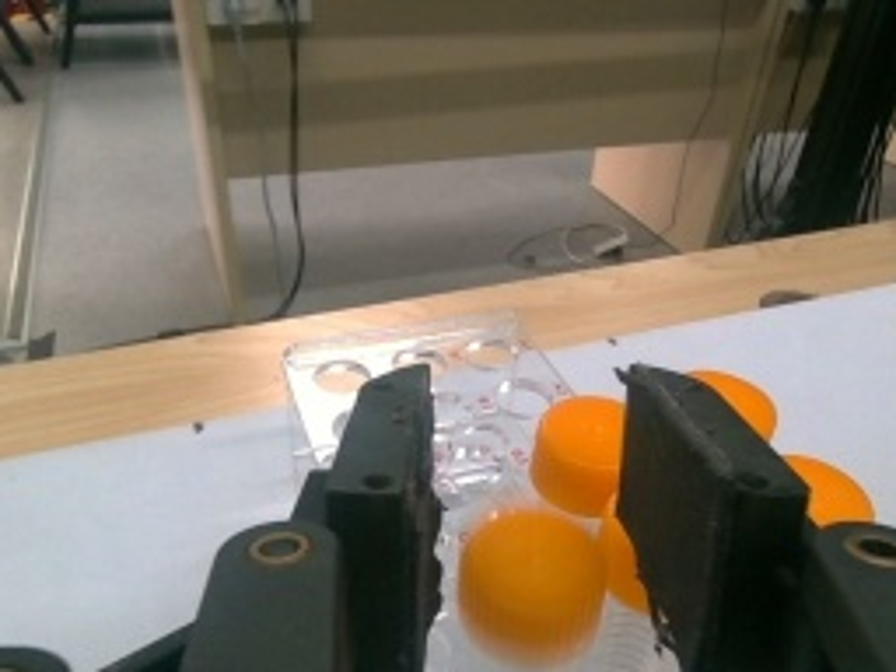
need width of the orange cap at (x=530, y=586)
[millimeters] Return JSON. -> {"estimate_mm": 19}
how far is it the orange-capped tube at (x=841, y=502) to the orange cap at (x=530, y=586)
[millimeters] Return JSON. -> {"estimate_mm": 47}
